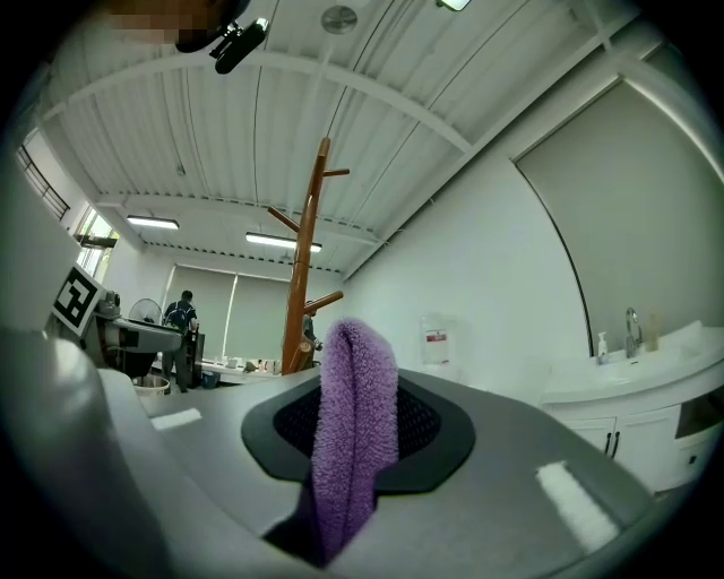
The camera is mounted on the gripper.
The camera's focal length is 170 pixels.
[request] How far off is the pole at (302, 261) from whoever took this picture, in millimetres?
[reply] 314 mm
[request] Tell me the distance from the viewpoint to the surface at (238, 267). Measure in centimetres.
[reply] 340.0 cm
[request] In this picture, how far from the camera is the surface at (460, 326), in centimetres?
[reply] 143.1 cm
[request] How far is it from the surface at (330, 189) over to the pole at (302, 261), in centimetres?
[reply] 202.3 cm
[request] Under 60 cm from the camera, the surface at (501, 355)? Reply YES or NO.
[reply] NO
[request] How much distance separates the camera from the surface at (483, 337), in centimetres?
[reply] 121.1 cm
